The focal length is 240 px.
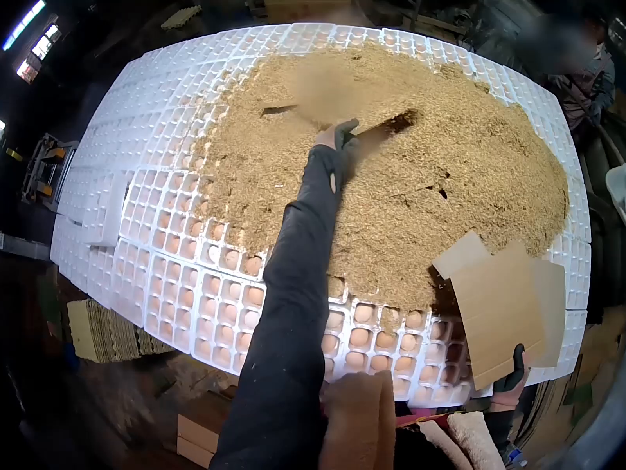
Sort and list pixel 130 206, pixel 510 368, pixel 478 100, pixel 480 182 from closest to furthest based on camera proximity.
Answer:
pixel 510 368, pixel 480 182, pixel 478 100, pixel 130 206

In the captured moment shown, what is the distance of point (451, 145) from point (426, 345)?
1.502 ft

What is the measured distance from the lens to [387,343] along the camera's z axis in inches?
19.39

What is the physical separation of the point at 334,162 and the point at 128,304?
28.65 inches

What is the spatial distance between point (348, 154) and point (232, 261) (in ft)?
1.165

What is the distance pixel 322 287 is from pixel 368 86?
492 mm

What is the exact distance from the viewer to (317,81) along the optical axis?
1.857ft

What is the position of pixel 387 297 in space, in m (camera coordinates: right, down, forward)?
(0.159, 0.135, 0.490)

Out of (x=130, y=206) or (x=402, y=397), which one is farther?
(x=130, y=206)

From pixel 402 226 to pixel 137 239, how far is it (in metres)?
0.745

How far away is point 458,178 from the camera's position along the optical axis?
1.385 feet

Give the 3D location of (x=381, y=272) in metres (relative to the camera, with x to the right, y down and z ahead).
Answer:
(0.146, 0.080, 0.497)

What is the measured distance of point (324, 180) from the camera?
0.365 metres

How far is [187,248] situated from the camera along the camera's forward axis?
593 mm

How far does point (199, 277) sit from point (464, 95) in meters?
0.840

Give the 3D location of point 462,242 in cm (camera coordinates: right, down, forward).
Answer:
(29.0, 1.7, 40.4)

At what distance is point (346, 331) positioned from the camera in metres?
0.491

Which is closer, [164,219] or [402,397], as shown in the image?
[402,397]

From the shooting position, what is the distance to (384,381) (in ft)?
0.729

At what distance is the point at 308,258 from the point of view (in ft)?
1.039

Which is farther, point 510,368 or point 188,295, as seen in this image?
point 188,295

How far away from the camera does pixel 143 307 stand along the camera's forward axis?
1.822 feet

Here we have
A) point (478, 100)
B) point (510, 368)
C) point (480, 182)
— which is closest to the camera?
point (510, 368)
